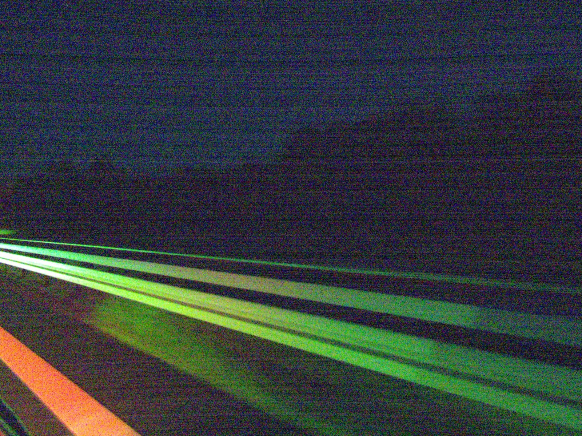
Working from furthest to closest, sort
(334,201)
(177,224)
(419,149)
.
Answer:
1. (177,224)
2. (334,201)
3. (419,149)

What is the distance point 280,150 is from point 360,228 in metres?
17.9

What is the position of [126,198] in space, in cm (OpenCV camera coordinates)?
(-2609, -293, 5648)

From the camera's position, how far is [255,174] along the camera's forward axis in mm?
41045

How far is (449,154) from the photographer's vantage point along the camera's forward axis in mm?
28494

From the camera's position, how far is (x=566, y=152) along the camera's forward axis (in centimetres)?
2312

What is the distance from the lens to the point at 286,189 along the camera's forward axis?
35480 mm

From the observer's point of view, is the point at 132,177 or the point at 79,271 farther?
the point at 132,177

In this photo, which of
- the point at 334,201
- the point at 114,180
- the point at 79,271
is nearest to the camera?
the point at 79,271

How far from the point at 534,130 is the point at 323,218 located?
16.1 metres

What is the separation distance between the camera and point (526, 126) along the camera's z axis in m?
24.4

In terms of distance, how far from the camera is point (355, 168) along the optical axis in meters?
30.4

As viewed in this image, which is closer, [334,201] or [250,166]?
[334,201]

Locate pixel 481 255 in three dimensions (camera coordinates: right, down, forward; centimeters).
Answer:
(1006, 196, 1964)

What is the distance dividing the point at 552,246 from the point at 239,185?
29.8 m

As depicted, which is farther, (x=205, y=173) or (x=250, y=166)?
(x=205, y=173)

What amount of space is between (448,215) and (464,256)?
5450mm

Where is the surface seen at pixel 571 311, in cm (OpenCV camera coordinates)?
(166, 54, 221)

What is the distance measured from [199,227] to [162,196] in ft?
37.4

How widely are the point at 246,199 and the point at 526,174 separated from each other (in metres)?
25.6

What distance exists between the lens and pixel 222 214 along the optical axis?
42.1 meters

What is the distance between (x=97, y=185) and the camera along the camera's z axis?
204 ft

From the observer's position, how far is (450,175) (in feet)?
85.0
